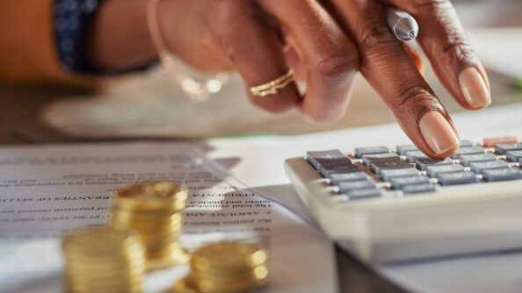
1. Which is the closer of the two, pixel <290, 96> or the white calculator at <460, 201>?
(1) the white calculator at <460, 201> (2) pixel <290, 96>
(1) the white calculator at <460, 201>
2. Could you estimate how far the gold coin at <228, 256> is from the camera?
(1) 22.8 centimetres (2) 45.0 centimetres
(2) 45.0 centimetres
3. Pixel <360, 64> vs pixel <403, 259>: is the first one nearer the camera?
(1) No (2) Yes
(1) No
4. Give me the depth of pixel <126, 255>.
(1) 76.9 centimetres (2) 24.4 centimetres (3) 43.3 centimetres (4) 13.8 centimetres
(3) 43.3 centimetres
